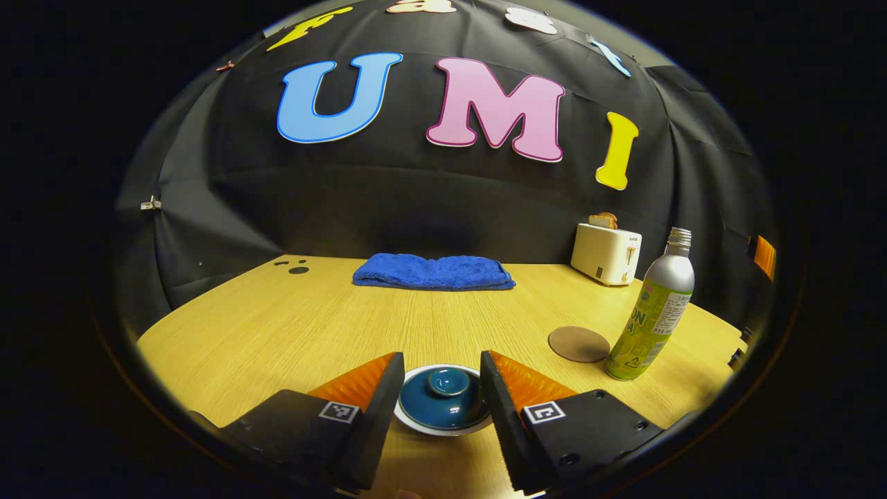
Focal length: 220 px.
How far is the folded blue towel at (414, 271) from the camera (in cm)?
47.9
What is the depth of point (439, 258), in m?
0.607
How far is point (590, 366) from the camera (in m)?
0.189
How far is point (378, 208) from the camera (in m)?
0.550
